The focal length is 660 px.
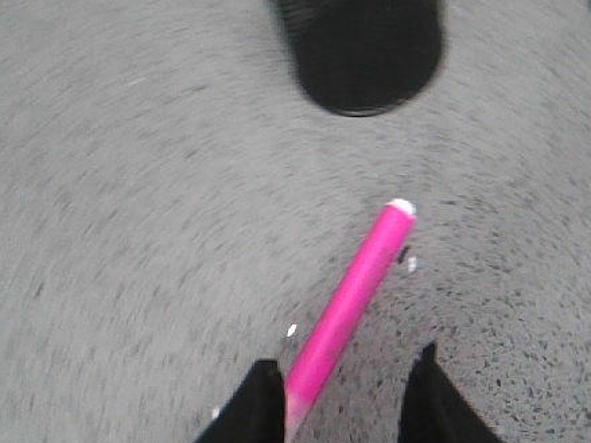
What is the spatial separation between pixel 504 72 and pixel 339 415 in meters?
0.18

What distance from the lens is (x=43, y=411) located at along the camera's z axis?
31.5 cm

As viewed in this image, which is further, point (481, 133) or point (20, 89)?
point (20, 89)

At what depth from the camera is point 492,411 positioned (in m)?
0.27

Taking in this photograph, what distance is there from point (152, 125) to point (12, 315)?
0.12 meters

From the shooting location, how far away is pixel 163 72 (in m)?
0.38

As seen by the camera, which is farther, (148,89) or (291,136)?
(148,89)

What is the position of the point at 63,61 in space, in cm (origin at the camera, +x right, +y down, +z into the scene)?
(-13.4, -9.3, 40.1)

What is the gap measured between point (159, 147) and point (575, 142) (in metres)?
0.21

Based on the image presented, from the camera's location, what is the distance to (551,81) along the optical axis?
31.9 cm

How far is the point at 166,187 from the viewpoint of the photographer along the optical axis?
1.143ft

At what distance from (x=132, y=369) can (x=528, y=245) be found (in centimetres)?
18.9

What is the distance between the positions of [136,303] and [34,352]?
0.05 metres

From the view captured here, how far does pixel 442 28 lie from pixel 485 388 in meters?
0.19

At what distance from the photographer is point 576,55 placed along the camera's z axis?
32.1cm

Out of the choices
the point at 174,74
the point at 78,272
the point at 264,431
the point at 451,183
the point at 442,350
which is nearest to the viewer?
the point at 264,431

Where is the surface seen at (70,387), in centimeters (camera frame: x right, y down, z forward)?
(-10.3, 7.6, 31.7)

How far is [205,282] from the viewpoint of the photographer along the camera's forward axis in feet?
1.05

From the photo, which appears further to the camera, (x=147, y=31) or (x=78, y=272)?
(x=147, y=31)

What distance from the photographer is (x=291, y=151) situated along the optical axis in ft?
1.11

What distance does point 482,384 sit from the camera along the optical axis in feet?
0.89

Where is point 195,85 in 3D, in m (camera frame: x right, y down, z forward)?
(-0.054, -0.075, 0.371)

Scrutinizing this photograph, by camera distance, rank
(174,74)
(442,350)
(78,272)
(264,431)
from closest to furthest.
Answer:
1. (264,431)
2. (442,350)
3. (78,272)
4. (174,74)
